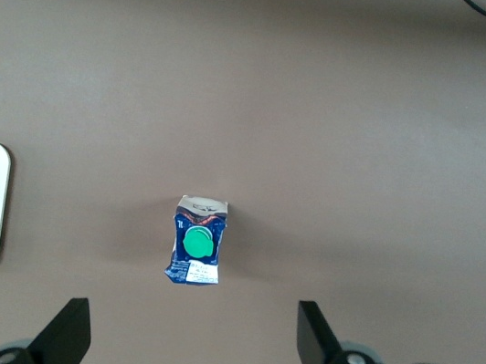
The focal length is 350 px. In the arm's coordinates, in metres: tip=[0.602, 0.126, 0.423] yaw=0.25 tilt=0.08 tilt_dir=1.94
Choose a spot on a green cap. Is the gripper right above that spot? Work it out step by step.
Green cap: at (198, 244)
Spot straight below the gripper: (211, 223)
Offset right in the picture ~ -0.015 m
Offset up in the picture ~ -0.021 m
Picture right, in the arm's axes = (cos(yaw), sin(yaw)) = (cos(0.25), sin(0.25)) = (0.969, 0.247)
Picture up, in the arm's axes = (-sin(yaw), cos(yaw)) = (-0.247, 0.969)
Move = offset right * picture right + offset up * picture up = -0.015 * (0.969, 0.247) + (-0.021) * (-0.247, 0.969) = (-0.009, -0.024) m
New position = tip + move = (0.602, 0.126) + (-0.009, -0.024) = (0.593, 0.102) m
Length of the move = sqrt((-0.009)**2 + (-0.024)**2) = 0.026 m
Lined up (within 0.02 m)? 0.026 >= 0.02, so no
